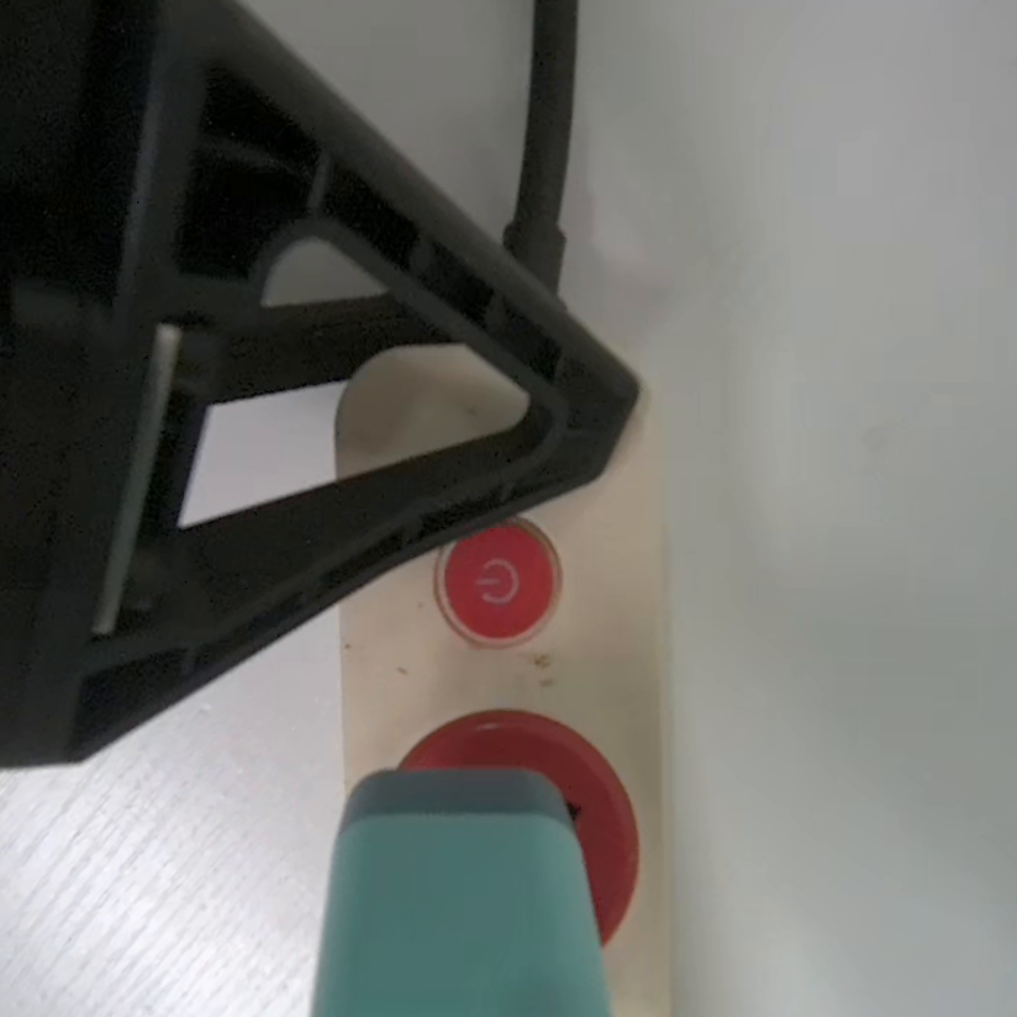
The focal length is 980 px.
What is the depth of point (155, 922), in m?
0.175
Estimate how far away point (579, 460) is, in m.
0.138
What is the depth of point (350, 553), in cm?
12.2
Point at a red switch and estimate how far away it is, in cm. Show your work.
Position in the image: (498, 577)
Endpoints: (443, 609), (557, 563)
Span in the image = sqrt((557 - 443)^2 + (609 - 563)^2) = 123 px
Actual span: about 1.8 cm
Distance from the camera = focal length * actual span / span in the image = 980 * 1.8 / 123 = 14.3 cm
